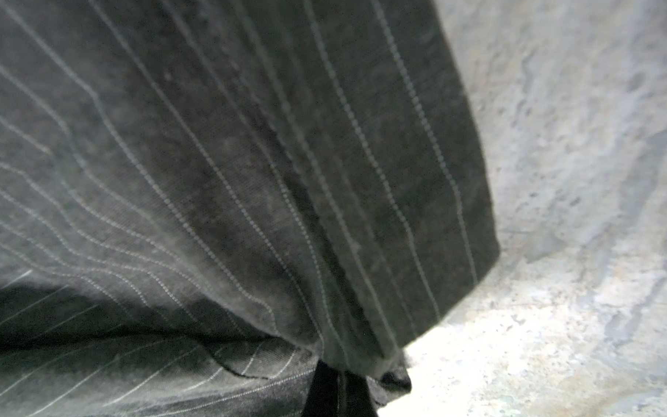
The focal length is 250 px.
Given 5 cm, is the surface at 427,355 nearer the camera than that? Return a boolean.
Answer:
False
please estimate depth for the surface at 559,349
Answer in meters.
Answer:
0.084 m.
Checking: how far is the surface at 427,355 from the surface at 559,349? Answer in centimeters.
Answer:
It comes to 4.3 cm.
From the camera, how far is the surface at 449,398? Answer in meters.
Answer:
That's 0.107 m.
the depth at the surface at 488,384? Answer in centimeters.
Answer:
Somewhere near 9.9 cm.
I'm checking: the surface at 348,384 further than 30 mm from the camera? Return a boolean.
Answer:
True
